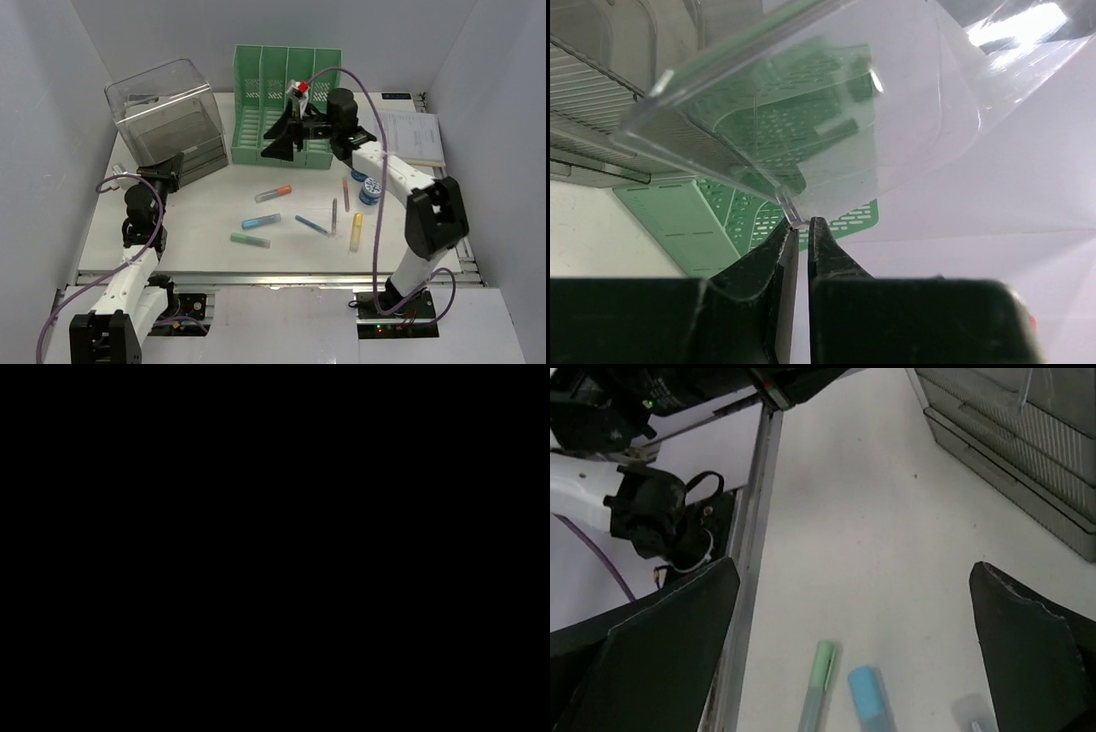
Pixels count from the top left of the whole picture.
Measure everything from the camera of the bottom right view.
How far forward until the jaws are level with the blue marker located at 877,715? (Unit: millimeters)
Roughly 23 millimeters.
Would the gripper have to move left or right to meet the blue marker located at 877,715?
right
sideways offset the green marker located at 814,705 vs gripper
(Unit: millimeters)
Probably 47 millimeters to the left.
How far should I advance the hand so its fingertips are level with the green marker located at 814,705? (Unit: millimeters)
About 38 millimeters.
